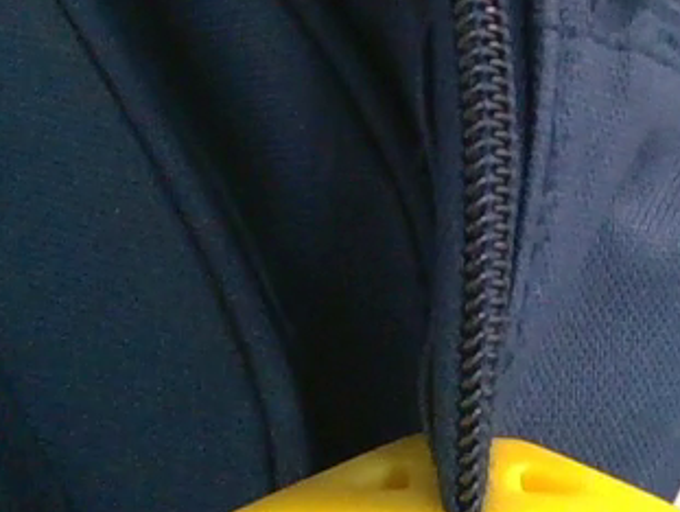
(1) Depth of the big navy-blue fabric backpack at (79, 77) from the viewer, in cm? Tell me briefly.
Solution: The big navy-blue fabric backpack at (79, 77) has a depth from the camera of 10.6cm.
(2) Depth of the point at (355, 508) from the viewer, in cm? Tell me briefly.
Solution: The point at (355, 508) has a depth from the camera of 7.7cm.
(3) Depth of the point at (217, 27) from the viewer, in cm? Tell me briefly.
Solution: The point at (217, 27) has a depth from the camera of 10.7cm.
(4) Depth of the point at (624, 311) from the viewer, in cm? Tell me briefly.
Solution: The point at (624, 311) has a depth from the camera of 9.3cm.
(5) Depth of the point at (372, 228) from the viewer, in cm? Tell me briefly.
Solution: The point at (372, 228) has a depth from the camera of 10.3cm.
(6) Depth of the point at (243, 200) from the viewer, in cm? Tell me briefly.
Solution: The point at (243, 200) has a depth from the camera of 10.7cm.
